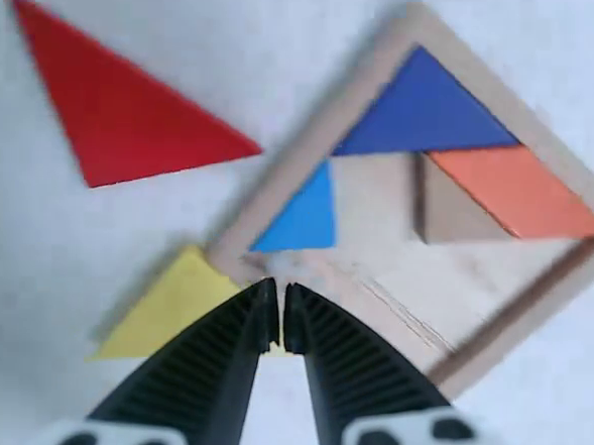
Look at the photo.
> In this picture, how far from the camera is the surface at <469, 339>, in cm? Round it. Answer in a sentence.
In this image, the depth of the surface at <469, 339> is roughly 20 centimetres.
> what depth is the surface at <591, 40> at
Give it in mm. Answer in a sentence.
The estimated depth of the surface at <591, 40> from the camera is 152 millimetres.
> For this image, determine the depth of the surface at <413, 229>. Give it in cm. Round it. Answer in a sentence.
The depth of the surface at <413, 229> is 18 centimetres.
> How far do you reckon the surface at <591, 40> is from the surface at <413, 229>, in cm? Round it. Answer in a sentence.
The estimated distance from the surface at <413, 229> to the surface at <591, 40> is 9 centimetres.
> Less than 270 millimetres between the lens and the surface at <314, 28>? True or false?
true
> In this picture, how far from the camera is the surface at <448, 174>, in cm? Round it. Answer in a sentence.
The distance between the lens and the surface at <448, 174> is 17 centimetres.
